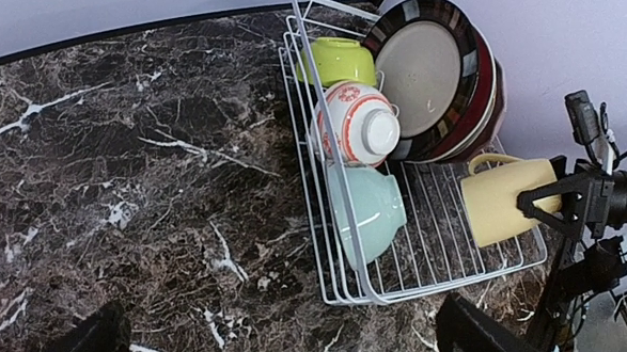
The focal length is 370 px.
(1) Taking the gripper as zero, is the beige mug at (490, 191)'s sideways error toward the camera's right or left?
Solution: Right.
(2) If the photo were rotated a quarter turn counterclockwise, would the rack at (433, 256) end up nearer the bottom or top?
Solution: Top.
